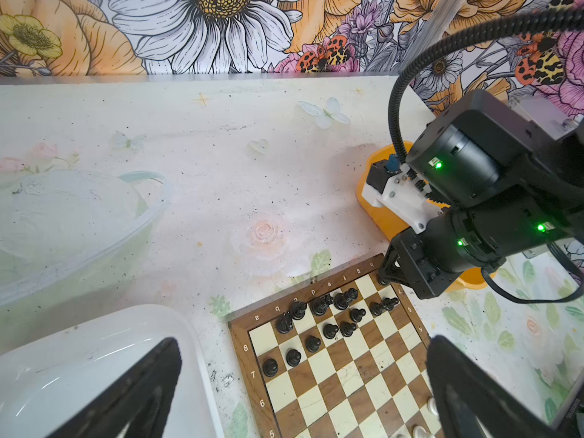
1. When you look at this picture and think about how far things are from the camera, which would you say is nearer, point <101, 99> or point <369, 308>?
point <369, 308>
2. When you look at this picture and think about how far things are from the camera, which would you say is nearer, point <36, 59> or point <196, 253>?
point <196, 253>
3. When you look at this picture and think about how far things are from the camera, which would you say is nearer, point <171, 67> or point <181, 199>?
point <181, 199>
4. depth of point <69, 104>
39.5 centimeters
